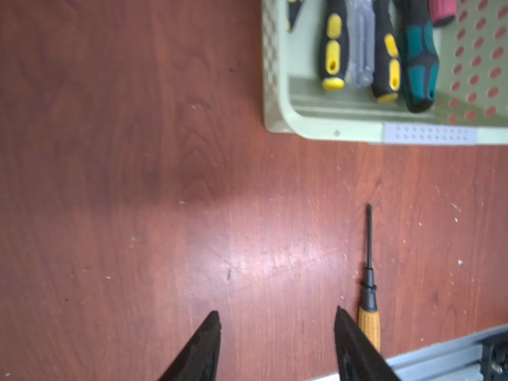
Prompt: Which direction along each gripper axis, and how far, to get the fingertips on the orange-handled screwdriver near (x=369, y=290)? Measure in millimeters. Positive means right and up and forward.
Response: [94, -102, 96]

